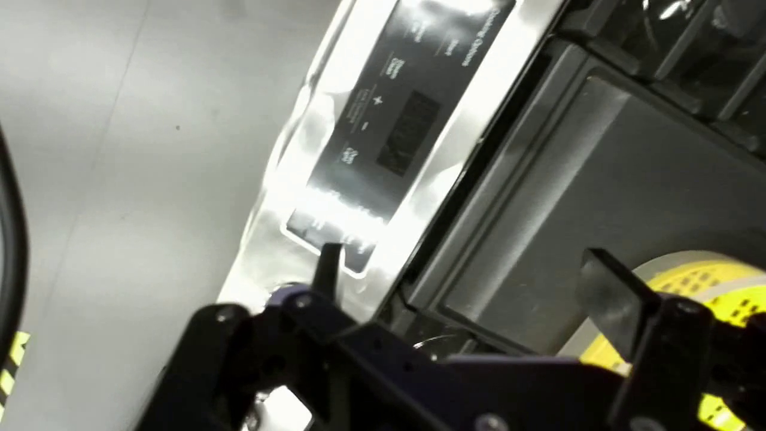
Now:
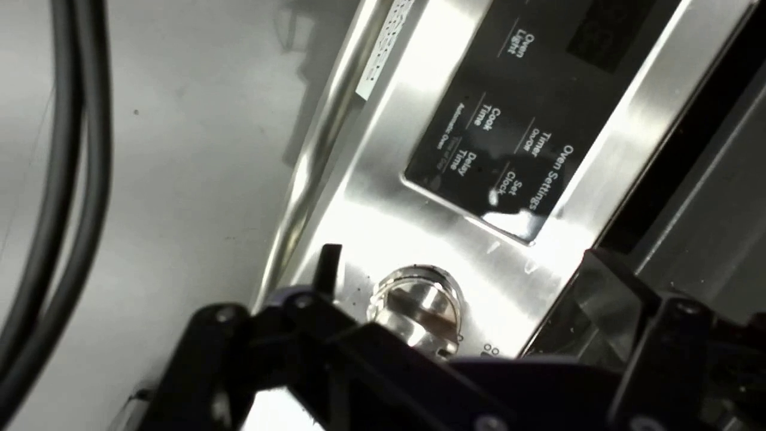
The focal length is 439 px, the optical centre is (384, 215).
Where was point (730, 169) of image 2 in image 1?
[465, 239]
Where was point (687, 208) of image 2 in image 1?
[437, 261]
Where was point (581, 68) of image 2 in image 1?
[385, 172]
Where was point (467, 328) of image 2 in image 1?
hidden
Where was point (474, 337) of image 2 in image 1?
hidden
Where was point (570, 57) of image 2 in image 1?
[378, 165]
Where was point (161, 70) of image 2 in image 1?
[197, 94]
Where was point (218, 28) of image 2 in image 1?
[245, 60]
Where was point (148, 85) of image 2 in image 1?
[186, 105]
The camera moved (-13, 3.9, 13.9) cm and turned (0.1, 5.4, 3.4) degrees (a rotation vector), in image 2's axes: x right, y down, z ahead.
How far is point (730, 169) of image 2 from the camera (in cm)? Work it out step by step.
Match in image 1: (465, 239)
Lens distortion: small
Corrected for the turn = (465, 239) rotated by (-0.1, -5.4, -3.4) degrees = (424, 236)
Disparity in x = 424 - 730 = -306 px
Pixels from centre = 424 - 384 = 40 px
Depth = (focal length * move right - pixels from centre * move ahead) / disparity = (439 * (-13) - 40 * 13.9) / (-306) = (-5707 - 556) / (-306) = -6263 / (-306) = 20.5 cm
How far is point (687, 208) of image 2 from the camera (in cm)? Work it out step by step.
Match in image 1: (437, 261)
Lens distortion: small
Corrected for the turn = (437, 261) rotated by (-0.1, -5.4, -3.4) degrees = (398, 259)
Disparity in x = 398 - 687 = -289 px
Pixels from centre = 398 - 384 = 14 px
Depth = (focal length * move right - pixels from centre * move ahead) / disparity = (439 * (-13) - 14 * 13.9) / (-289) = (-5707 - 194.6) / (-289) = -5901.6 / (-289) = 20.4 cm
